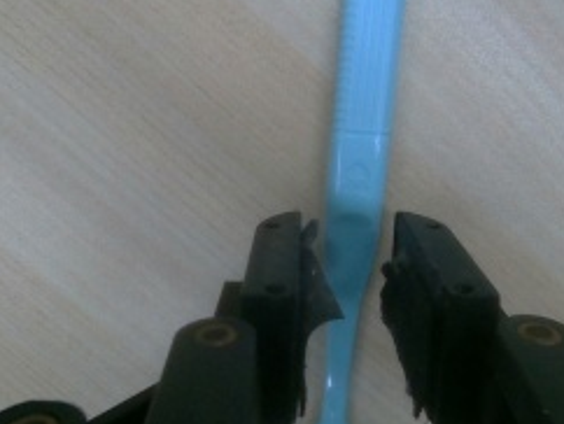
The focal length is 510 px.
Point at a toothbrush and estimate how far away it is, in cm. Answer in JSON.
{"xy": [353, 264], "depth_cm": 9.6}
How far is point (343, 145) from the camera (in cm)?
11.0
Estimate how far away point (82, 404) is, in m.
0.136
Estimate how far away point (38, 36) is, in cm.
11.5
